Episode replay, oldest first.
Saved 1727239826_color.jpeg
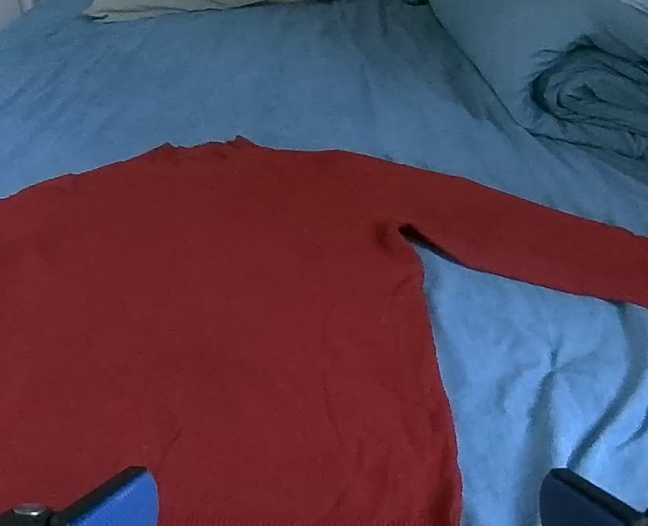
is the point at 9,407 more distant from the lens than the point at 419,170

no

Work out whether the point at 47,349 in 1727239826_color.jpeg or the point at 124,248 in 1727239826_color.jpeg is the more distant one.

the point at 124,248 in 1727239826_color.jpeg

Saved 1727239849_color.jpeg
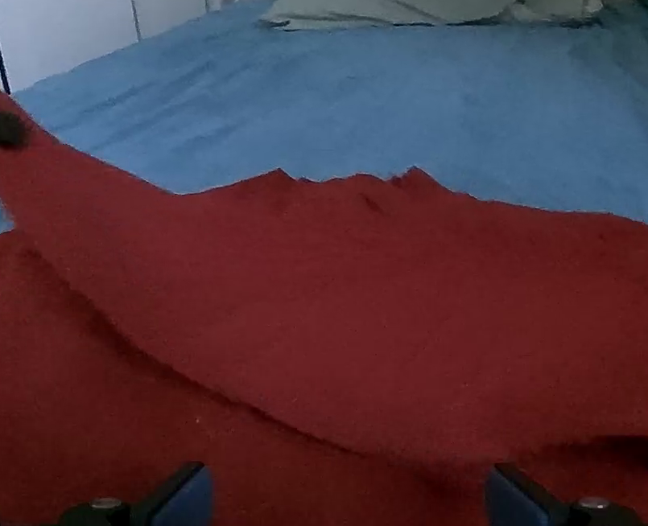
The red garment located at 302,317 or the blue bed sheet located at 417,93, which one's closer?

the red garment

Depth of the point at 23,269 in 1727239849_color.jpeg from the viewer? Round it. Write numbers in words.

thirty-one centimetres

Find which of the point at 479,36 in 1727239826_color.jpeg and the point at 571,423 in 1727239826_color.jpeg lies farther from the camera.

the point at 479,36 in 1727239826_color.jpeg

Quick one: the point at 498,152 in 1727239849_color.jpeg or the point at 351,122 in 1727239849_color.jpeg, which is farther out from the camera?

the point at 351,122 in 1727239849_color.jpeg

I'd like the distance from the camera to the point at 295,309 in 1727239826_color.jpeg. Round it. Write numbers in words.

fifty-two centimetres

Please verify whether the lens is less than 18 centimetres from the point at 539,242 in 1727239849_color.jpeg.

no

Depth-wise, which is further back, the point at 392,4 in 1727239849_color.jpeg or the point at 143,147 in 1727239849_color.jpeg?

the point at 392,4 in 1727239849_color.jpeg

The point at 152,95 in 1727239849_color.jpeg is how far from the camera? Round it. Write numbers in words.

seventy-five centimetres

